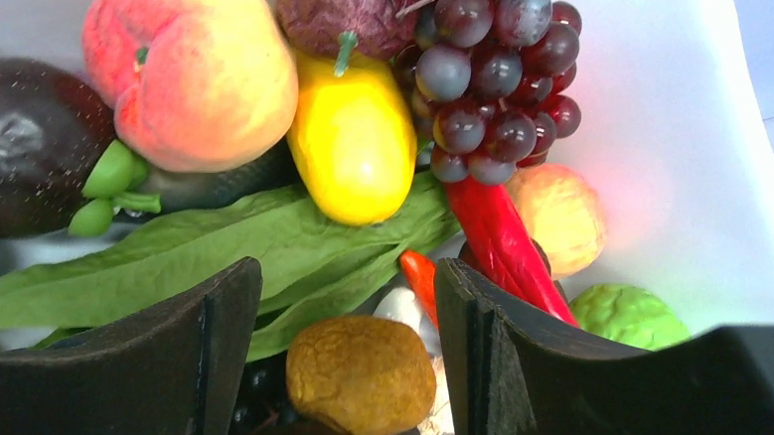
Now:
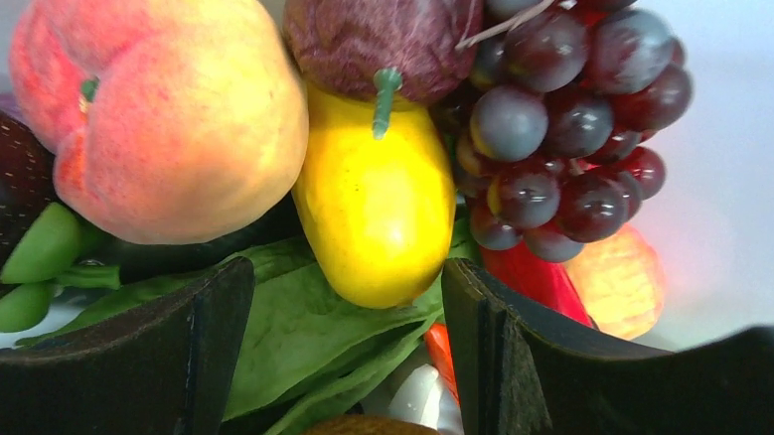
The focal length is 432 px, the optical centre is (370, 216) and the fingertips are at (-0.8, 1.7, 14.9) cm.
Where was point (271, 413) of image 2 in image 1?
[276, 309]
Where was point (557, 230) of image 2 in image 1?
[488, 155]
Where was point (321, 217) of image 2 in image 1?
[309, 153]
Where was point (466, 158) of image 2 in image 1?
[418, 105]
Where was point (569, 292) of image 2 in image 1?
[513, 218]
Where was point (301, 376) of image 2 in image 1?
[298, 277]
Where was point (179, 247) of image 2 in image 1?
[204, 178]
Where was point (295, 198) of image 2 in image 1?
[290, 141]
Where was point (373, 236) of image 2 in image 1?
[349, 166]
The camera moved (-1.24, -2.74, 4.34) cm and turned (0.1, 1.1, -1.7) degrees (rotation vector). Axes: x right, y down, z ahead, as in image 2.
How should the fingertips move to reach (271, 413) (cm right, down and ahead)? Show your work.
Match in image 1: (276, 309)
Lens distortion: small
Without the rotation = (276, 309) rotated by (-0.1, -1.1, 1.7) degrees = (264, 307)
Parallax in y = 307 - 413 = -106 px
Pixels from centre = 307 - 216 = 91 px
Depth = (focal length × move down - pixels from centre × move ahead) / parallax = (432 × (-2.74) - 91 × 4.34) / (-106) = (-1183.68 - 394.94) / (-106) = -1578.62 / (-106) = 14.9 cm
Right of the camera = (x - centre x) × depth / focal length = (271 - 370) × 14.9 / 432 = -3.4 cm
Down from the camera = (y - centre y) × depth / focal length = (413 - 216) × 14.9 / 432 = 6.8 cm
Offset = (right, down, depth) - fingertips = (-3.4, 6.8, 14.9) - (-0.8, 1.7, 14.9) = (-2.6, 5.1, 0.0) cm
Between the fingers? no
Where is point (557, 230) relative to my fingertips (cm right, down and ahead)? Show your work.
Match in image 1: (488, 155)
Lens distortion: small
Without the rotation = (488, 155) rotated by (-0.1, -1.1, 1.7) degrees = (481, 159)
Parallax in x = 481 - 557 = -76 px
Pixels from centre = 481 - 370 = 111 px
Depth = (focal length × move right - pixels from centre × move ahead) / parallax = (432 × (-1.24) - 111 × 4.34) / (-76) = (-535.68 - 481.74) / (-76) = -1017.42 / (-76) = 13.4 cm
Right of the camera = (x - centre x) × depth / focal length = (557 - 370) × 13.4 / 432 = 5.8 cm
Down from the camera = (y - centre y) × depth / focal length = (230 - 216) × 13.4 / 432 = 0.4 cm
Offset = (right, down, depth) - fingertips = (5.8, 0.4, 13.4) - (-0.8, 1.7, 14.9) = (6.6, -1.3, -1.5) cm
Between the fingers? no
